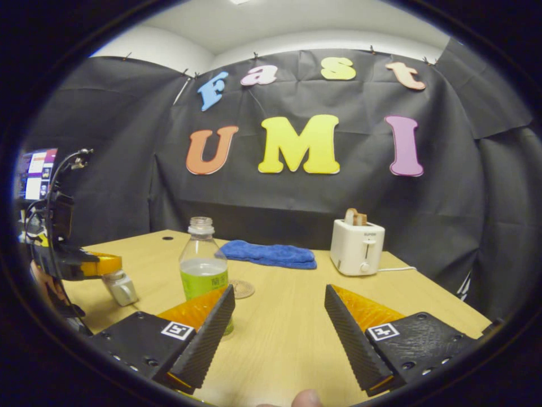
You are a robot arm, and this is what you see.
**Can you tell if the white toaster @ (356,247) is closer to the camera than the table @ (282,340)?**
no

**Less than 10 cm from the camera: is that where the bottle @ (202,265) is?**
no

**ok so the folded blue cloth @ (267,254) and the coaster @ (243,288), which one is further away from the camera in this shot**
folded blue cloth

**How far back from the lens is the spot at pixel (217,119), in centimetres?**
96.9

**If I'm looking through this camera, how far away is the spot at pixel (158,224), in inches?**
41.6

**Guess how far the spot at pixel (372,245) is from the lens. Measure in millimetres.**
424

